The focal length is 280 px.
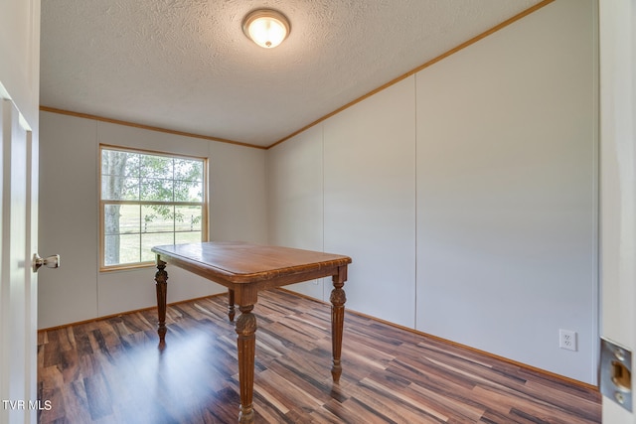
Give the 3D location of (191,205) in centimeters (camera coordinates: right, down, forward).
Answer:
(-168, -9, 366)

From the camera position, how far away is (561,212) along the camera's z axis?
1.90m

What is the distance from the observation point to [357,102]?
10.3ft

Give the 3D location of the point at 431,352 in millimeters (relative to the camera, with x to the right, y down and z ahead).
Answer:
(934, 1150, 2270)

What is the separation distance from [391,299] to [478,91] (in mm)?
2042

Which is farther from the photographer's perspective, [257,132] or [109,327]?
[257,132]

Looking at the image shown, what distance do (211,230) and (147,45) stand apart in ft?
7.60

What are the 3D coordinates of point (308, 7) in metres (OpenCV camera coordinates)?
(-0.06, -1.35, 1.82)

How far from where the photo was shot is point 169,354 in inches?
87.8

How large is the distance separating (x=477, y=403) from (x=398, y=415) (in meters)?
0.51

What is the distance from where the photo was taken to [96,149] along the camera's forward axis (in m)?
2.94

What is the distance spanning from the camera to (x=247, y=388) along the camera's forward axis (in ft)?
4.65

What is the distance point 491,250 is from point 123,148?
12.6 feet

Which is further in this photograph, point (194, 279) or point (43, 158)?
point (194, 279)

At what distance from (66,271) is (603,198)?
3782mm

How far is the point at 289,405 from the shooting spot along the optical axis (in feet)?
5.39

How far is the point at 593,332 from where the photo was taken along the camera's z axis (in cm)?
177

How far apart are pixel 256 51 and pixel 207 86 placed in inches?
27.5

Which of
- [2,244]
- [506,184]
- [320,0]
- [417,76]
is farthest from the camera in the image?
[417,76]

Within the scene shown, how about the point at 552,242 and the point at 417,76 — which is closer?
the point at 552,242

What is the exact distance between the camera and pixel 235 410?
63.2 inches

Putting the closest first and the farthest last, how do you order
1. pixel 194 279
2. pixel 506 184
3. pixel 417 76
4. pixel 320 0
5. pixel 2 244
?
pixel 2 244 → pixel 320 0 → pixel 506 184 → pixel 417 76 → pixel 194 279

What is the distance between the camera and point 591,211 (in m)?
1.79
